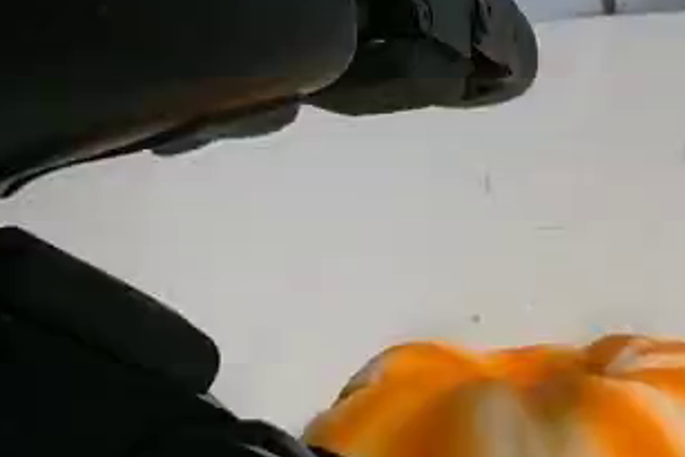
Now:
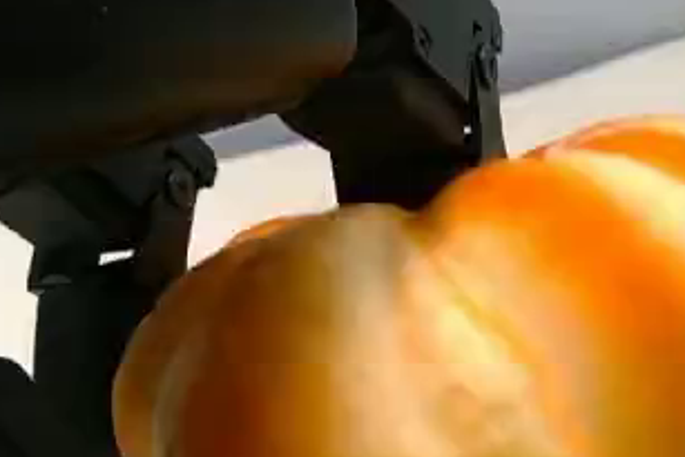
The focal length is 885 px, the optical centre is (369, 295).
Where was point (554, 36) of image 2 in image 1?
out of view
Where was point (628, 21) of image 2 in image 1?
out of view
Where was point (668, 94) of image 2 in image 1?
out of view
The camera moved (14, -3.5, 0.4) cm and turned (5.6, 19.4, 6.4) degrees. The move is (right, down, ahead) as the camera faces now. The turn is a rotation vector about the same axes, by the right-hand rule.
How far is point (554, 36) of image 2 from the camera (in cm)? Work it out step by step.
In image 1: out of view, so can't triangulate
Estimated depth ≈ 45.2 cm
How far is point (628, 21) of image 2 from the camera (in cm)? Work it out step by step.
In image 1: out of view, so can't triangulate
Estimated depth ≈ 44.9 cm
